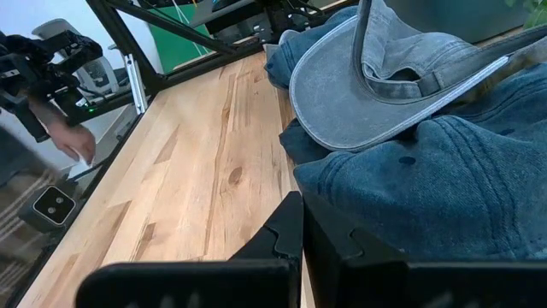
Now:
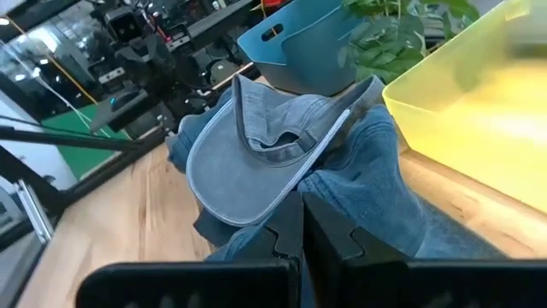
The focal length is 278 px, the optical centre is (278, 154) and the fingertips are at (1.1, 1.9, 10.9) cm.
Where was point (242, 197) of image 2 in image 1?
[341, 122]
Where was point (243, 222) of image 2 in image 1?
[337, 146]
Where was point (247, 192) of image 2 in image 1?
[348, 118]
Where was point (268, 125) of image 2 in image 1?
[386, 56]
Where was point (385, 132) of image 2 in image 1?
out of view
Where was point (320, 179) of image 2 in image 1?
[459, 122]
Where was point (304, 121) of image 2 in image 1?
[433, 62]
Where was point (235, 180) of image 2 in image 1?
[337, 103]
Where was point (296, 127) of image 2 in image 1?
[420, 65]
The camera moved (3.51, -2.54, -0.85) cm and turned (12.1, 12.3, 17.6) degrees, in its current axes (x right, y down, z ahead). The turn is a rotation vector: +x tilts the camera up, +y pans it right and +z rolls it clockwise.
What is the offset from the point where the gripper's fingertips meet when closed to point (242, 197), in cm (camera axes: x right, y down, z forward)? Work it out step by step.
Same point in image 1: (341, 122)
Lens distortion: small
Without the rotation = (341, 122) rotated by (-12.1, -12.3, -17.6) degrees = (277, 172)
Disparity in x = 277 - 242 = 35 px
Pixels from centre = 277 - 278 = -1 px
Depth = (focal length * move right - pixels from centre * move ahead) / disparity = (278 * 3.51 - (-1) * (-0.85)) / 35 = (975.78 - 0.85) / 35 = 974.93 / 35 = 27.9 cm
Right of the camera = (x - centre x) * depth / focal length = (242 - 278) * 27.9 / 278 = -3.6 cm
Down from the camera = (y - centre y) * depth / focal length = (197 - 154) * 27.9 / 278 = 4.3 cm
Offset = (right, down, depth) - fingertips = (-3.6, 4.3, 27.9) - (1.1, 1.9, 10.9) = (-4.7, 2.4, 17.0) cm
Between the fingers? no
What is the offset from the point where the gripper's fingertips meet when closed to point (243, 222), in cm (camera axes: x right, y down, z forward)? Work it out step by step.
Same point in image 1: (337, 146)
Lens distortion: small
Without the rotation = (337, 146) rotated by (-12.1, -12.3, -17.6) degrees = (281, 196)
Disparity in x = 281 - 243 = 38 px
Pixels from centre = 281 - 278 = 3 px
Depth = (focal length * move right - pixels from centre * move ahead) / disparity = (278 * 3.51 - 3 * (-0.85)) / 38 = (975.78 - (-2.55)) / 38 = 978.33 / 38 = 25.7 cm
Right of the camera = (x - centre x) * depth / focal length = (243 - 278) * 25.7 / 278 = -3.2 cm
Down from the camera = (y - centre y) * depth / focal length = (222 - 154) * 25.7 / 278 = 6.3 cm
Offset = (right, down, depth) - fingertips = (-3.2, 6.3, 25.7) - (1.1, 1.9, 10.9) = (-4.3, 4.4, 14.8) cm
Between the fingers? no
